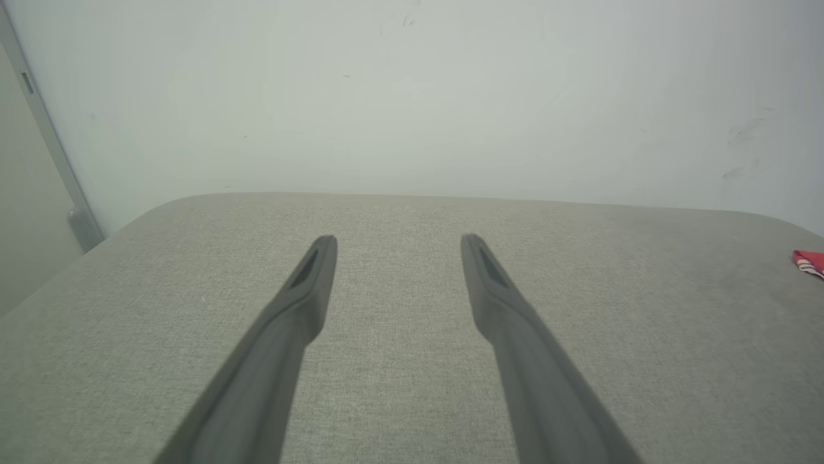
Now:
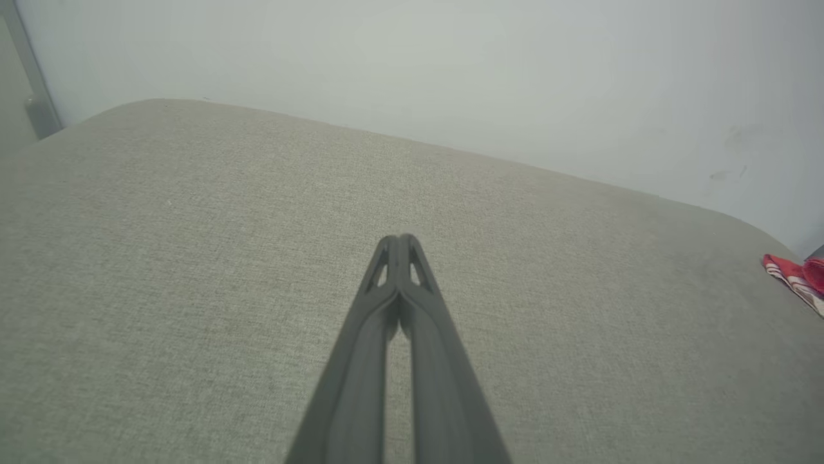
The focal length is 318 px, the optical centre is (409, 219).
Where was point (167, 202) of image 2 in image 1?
[201, 299]
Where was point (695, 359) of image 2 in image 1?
[733, 380]
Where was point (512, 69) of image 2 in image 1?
[501, 114]
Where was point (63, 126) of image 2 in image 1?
[103, 235]
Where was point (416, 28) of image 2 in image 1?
[405, 96]
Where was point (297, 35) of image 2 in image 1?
[300, 120]
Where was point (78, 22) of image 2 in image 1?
[109, 139]
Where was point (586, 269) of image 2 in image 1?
[604, 302]
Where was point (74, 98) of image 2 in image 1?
[111, 204]
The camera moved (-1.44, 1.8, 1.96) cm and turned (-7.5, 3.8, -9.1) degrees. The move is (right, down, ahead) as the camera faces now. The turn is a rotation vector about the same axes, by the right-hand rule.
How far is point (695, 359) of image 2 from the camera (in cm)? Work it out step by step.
Match in image 1: (733, 380)
Lens distortion: too large to triangulate
Depth ≈ 24.3 cm
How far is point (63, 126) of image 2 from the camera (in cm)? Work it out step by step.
Match in image 1: (103, 235)
Lens distortion: too large to triangulate
Depth ≈ 67.2 cm
